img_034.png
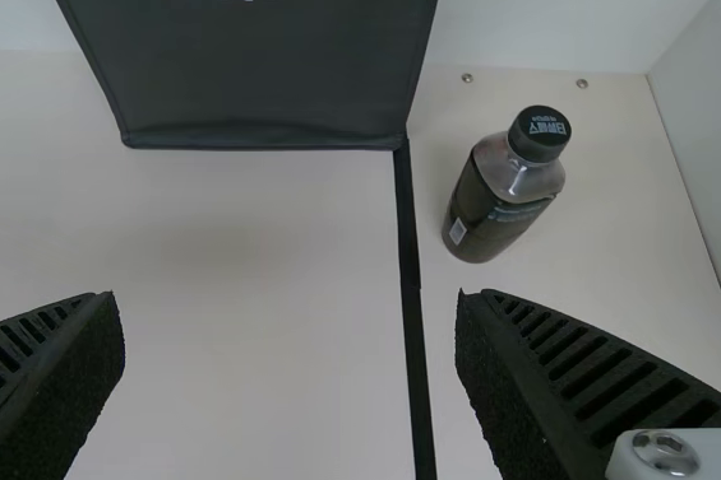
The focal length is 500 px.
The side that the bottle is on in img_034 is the right.
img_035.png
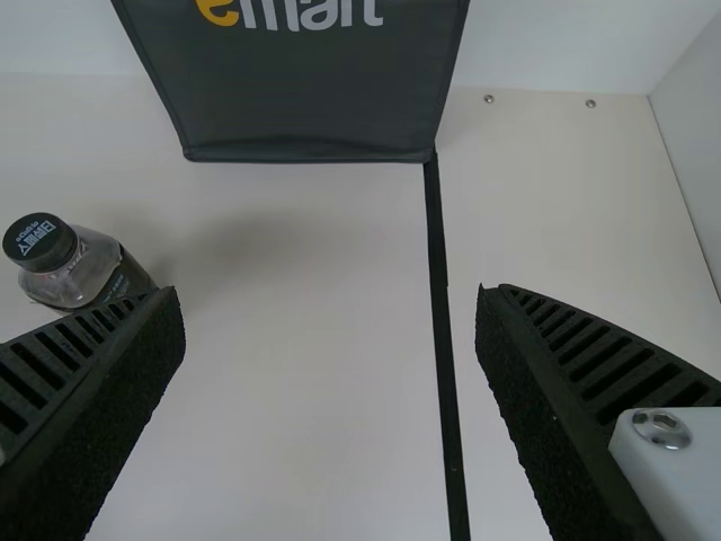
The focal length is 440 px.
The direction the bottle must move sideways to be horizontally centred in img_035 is right.
